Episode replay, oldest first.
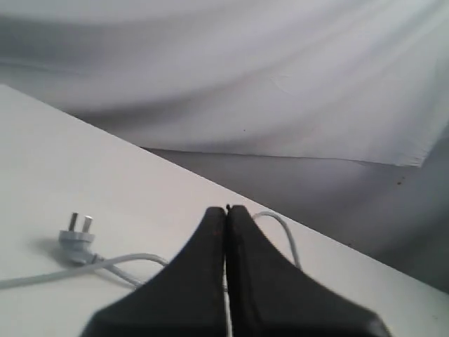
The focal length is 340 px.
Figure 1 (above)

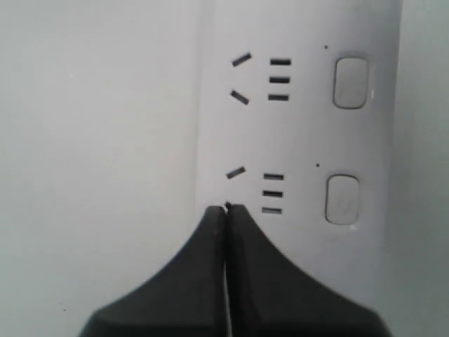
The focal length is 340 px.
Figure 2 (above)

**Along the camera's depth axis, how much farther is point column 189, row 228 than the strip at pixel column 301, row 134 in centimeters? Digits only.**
3.0

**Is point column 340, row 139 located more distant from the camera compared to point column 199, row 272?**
Yes.

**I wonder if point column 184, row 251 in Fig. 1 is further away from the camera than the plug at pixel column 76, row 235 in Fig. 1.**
No.

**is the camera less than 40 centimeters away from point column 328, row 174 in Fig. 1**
No.

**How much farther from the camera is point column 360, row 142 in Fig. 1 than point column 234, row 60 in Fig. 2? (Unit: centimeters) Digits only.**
86.4

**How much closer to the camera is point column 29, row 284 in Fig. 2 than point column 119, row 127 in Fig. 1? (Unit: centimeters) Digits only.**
75.0

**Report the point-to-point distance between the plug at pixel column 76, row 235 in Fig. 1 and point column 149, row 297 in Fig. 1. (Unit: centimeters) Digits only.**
34.0

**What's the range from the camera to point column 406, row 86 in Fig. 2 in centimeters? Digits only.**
14.6

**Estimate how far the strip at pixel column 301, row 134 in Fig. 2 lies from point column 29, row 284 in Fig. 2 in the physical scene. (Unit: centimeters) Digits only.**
15.1

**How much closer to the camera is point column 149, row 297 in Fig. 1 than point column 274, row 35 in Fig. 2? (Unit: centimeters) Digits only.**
6.8

